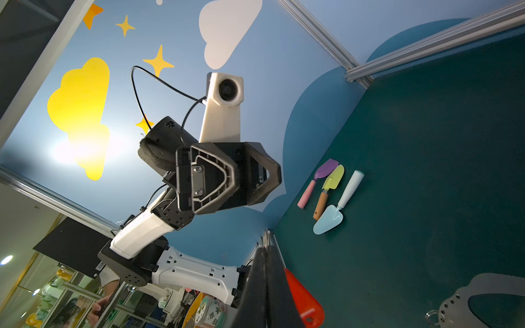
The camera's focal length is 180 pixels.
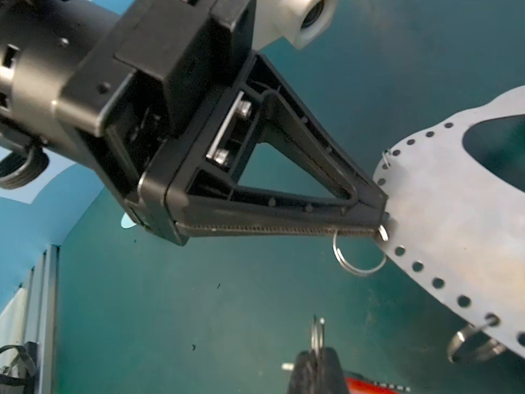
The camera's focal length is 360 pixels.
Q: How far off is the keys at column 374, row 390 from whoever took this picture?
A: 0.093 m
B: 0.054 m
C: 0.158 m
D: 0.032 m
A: C
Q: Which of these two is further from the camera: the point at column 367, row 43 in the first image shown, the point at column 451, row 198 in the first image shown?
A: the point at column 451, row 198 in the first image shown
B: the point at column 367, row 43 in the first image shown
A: B
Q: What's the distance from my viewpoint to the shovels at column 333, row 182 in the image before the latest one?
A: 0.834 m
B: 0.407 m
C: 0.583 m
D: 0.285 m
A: C
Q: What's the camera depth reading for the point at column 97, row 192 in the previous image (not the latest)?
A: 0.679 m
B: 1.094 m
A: A
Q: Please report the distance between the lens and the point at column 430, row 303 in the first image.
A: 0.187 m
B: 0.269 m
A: B
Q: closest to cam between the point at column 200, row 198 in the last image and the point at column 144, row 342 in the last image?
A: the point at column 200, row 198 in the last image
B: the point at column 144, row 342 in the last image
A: A
